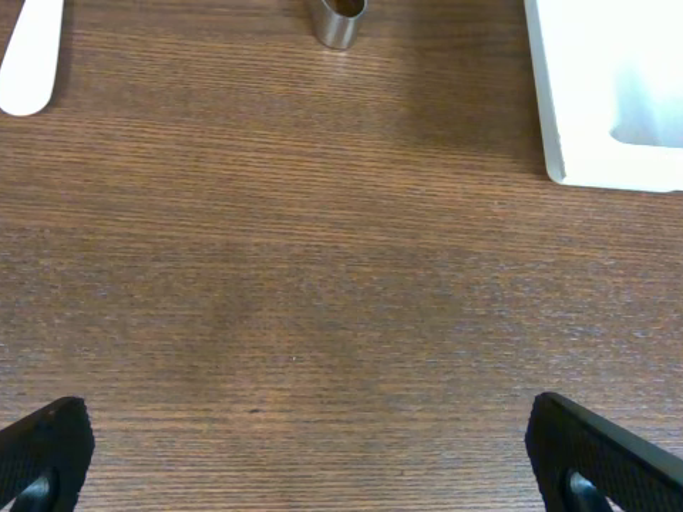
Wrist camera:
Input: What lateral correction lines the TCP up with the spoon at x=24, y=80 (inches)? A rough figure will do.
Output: 5 in left, roughly.
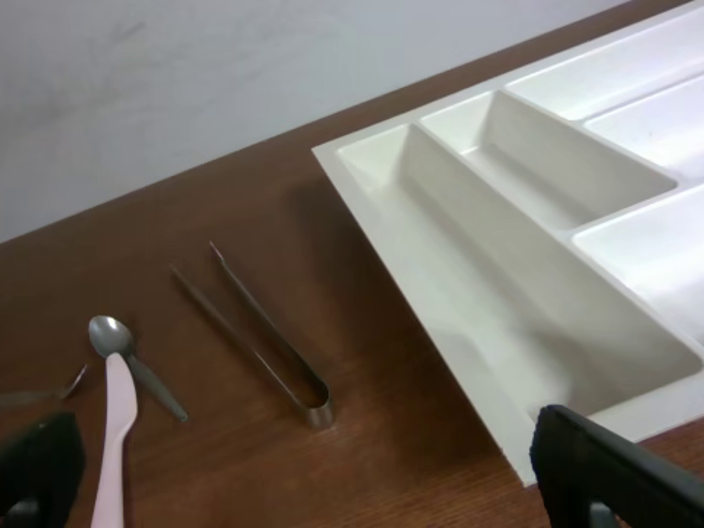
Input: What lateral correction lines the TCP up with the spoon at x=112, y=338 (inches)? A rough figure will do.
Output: 6 in left, roughly.
